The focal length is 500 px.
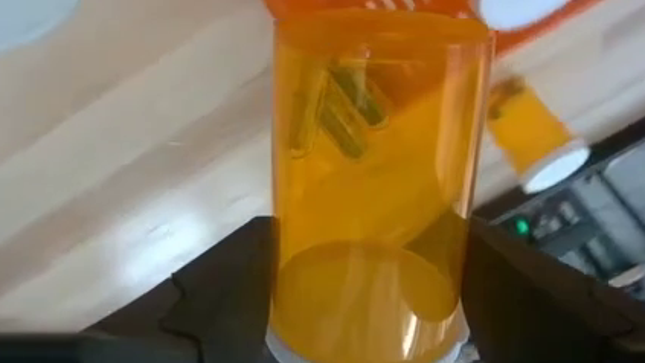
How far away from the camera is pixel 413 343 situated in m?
0.090

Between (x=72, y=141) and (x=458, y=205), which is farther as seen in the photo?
(x=72, y=141)

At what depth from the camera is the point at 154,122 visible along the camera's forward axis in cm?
23.0

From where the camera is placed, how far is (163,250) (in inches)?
13.33

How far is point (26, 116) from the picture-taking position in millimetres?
196

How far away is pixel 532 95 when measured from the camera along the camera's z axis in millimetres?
330

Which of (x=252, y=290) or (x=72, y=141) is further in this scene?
(x=72, y=141)

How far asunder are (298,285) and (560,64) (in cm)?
31.9

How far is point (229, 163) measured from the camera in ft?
0.924

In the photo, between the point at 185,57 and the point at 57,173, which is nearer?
the point at 185,57

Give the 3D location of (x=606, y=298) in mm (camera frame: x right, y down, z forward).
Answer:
(39, 16, 69)

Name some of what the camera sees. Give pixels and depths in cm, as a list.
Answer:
- pill bottle (380, 191): 8.3 cm

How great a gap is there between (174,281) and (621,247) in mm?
3432

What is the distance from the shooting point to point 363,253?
86 millimetres

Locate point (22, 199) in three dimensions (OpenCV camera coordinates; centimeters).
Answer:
(-14.5, 0.8, 23.6)

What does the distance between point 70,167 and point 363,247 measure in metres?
0.194

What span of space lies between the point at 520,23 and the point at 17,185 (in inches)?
8.79

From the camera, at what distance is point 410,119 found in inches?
3.14
